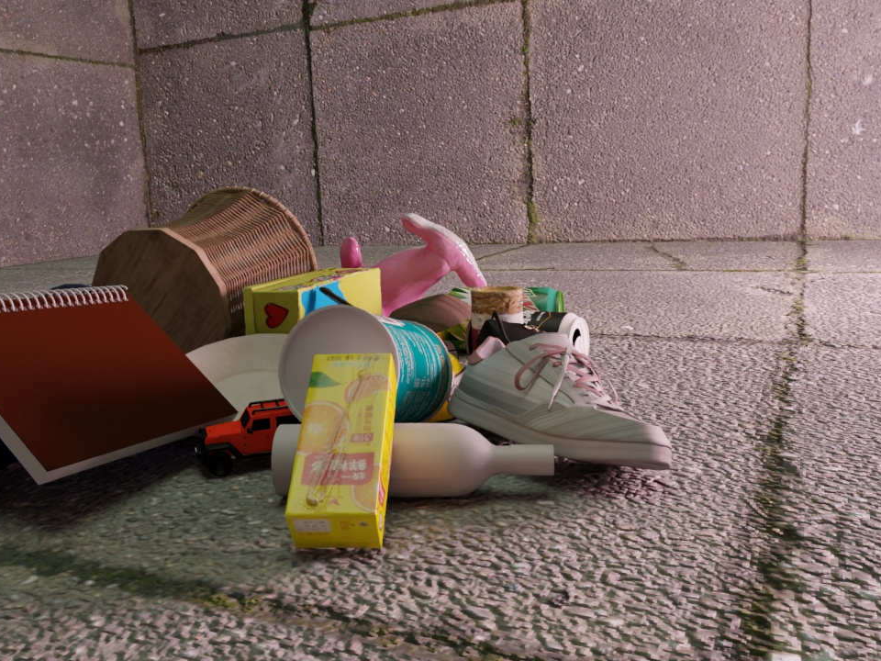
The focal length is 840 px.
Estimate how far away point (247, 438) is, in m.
0.66
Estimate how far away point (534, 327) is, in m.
0.93
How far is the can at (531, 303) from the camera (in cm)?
108.1
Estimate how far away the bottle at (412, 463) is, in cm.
59.9
